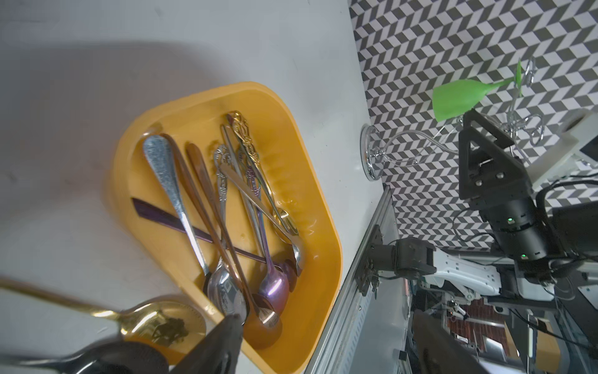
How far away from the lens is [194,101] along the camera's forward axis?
0.143 metres

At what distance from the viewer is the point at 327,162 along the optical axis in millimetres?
436

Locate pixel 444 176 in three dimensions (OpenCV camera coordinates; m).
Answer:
(0.397, -0.071, 0.652)

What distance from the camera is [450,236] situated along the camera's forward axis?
0.729 metres

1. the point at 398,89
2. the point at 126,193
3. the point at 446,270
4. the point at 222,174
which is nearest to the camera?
the point at 126,193

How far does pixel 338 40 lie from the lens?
51.7 cm

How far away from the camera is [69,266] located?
0.131 meters

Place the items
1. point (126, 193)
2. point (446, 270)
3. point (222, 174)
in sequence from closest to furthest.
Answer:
point (126, 193), point (222, 174), point (446, 270)

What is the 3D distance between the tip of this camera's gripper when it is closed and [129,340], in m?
0.153

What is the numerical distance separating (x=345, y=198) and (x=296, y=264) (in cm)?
23.7

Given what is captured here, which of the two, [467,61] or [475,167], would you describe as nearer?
[475,167]

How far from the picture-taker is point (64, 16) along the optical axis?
0.138 m

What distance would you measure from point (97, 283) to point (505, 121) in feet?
2.505

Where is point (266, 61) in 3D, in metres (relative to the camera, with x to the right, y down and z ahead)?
(-0.070, -0.184, 0.297)

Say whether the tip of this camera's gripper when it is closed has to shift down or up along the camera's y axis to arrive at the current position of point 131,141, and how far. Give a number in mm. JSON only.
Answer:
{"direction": "up", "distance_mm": 82}

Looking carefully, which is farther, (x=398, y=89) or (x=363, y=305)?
(x=398, y=89)

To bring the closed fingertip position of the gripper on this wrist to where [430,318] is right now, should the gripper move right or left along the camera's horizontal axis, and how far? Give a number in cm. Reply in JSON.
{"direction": "right", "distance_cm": 4.5}

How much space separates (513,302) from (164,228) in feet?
1.969

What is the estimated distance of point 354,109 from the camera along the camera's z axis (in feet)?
1.906

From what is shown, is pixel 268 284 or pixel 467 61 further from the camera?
pixel 467 61

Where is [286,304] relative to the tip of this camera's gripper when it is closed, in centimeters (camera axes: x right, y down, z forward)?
(-3.9, 7.8, 18.1)

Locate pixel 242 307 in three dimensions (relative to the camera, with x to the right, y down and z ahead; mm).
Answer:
(-80, 108, 226)

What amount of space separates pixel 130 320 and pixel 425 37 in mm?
737

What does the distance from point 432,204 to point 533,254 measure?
44.4 centimetres

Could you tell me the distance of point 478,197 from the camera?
0.259 metres

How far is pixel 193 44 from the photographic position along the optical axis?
209 millimetres

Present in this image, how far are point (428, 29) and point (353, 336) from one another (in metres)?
0.703
